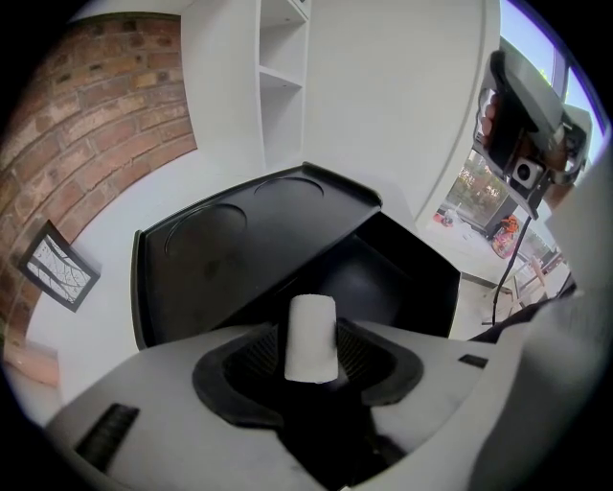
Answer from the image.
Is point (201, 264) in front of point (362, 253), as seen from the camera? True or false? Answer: True.
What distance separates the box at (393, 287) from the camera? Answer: 16.0cm.
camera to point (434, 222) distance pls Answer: 88.6cm.
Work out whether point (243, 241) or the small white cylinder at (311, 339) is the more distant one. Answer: Point (243, 241).
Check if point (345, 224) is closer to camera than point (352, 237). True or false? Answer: True.
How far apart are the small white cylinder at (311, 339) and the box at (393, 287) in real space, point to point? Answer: 12.6cm.
